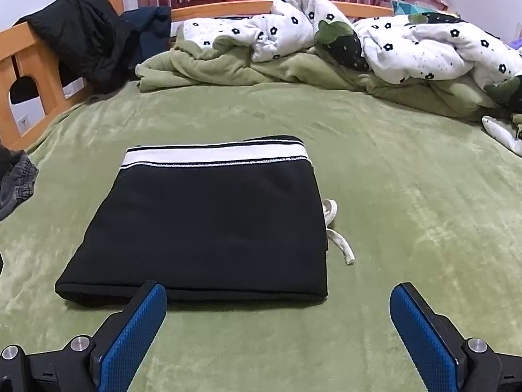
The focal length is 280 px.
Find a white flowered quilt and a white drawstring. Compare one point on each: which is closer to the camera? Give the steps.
White flowered quilt: at (435, 46), depth ~ 58.4 cm
White drawstring: at (328, 206), depth ~ 37.6 cm
Compare the depths: 37.6 < 58.4
Closer: white drawstring
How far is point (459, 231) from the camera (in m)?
0.369
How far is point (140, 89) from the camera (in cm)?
85.4
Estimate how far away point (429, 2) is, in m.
1.514
